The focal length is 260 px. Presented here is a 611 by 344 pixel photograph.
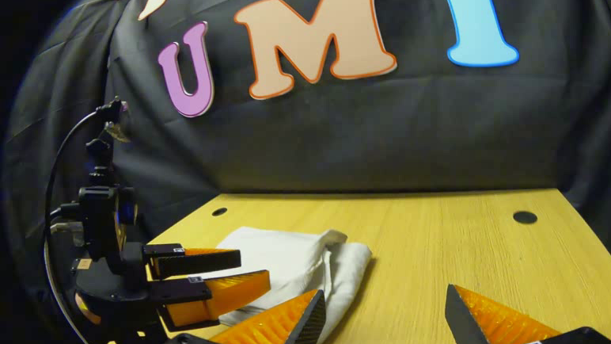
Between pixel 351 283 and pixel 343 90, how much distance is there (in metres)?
0.451

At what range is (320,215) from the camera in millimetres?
634

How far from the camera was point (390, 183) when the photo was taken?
2.057 feet

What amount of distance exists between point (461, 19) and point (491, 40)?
0.267 ft

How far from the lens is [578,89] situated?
0.892ft

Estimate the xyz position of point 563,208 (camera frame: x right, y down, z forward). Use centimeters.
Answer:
(53.7, 8.3, 32.3)

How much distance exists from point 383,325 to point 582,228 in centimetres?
43.6

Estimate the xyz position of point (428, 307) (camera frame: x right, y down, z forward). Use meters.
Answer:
(0.156, 0.214, 0.271)

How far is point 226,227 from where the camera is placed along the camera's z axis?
0.705 metres

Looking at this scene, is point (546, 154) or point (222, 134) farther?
point (222, 134)

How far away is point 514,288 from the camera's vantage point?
23.1cm

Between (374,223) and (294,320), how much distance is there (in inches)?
18.08

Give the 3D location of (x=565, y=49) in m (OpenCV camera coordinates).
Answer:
(0.490, -0.317, 0.249)

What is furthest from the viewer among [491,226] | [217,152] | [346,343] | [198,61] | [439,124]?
[217,152]

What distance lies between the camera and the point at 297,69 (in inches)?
22.20

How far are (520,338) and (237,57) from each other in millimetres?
744

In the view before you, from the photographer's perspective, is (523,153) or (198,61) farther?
(198,61)

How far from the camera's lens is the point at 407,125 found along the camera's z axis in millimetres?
526

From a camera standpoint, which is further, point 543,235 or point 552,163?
point 552,163

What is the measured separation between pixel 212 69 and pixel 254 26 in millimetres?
189

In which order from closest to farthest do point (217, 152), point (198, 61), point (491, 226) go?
point (491, 226) → point (198, 61) → point (217, 152)

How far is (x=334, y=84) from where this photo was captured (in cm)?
55.2

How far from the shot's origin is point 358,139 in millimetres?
598
